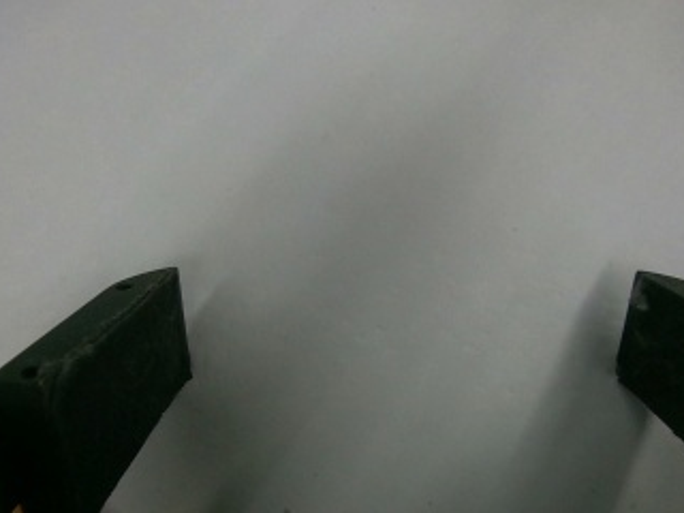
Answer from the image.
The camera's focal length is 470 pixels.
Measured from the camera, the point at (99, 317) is 0.07 m away.
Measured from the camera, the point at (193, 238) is 0.11 m away.
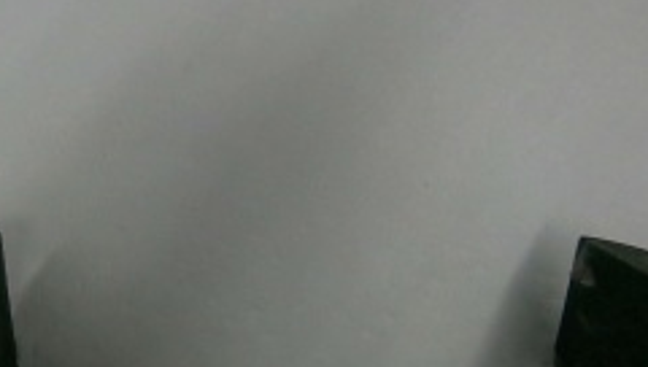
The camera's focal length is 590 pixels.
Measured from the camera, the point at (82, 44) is 0.11 m away.
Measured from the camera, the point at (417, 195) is 0.11 m away.
